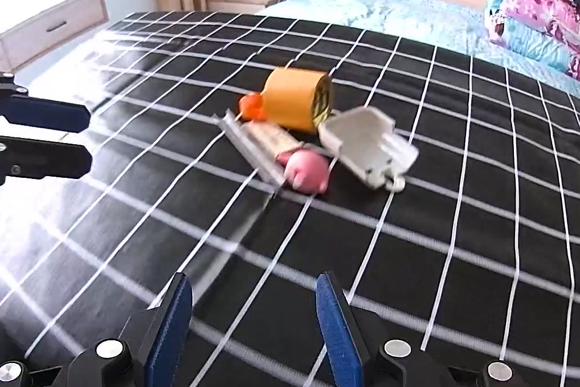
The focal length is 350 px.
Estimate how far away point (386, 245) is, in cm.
19.7
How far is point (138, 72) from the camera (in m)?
0.380
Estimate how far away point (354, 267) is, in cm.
19.0
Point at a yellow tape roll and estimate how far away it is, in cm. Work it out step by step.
Position in the image: (294, 101)
Endpoints: (281, 126), (293, 68)
Apparent size = √((293 − 281)² + (126 − 68)²) = 59 px
True size ≈ 4.5 cm
Distance from the camera = focal length × true size / apparent size = 350 × 4.5 / 59 = 26.7 cm
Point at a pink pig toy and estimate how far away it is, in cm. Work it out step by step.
Position in the image: (303, 165)
Endpoints: (284, 171), (328, 171)
Apparent size = 328 − 284 = 44 px
True size ≈ 2.8 cm
Distance from the camera = focal length × true size / apparent size = 350 × 2.8 / 44 = 22.3 cm
